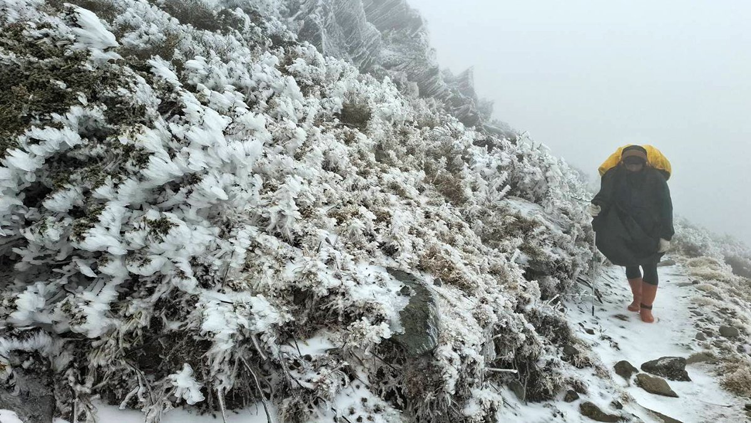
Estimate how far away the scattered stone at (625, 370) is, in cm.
458.6
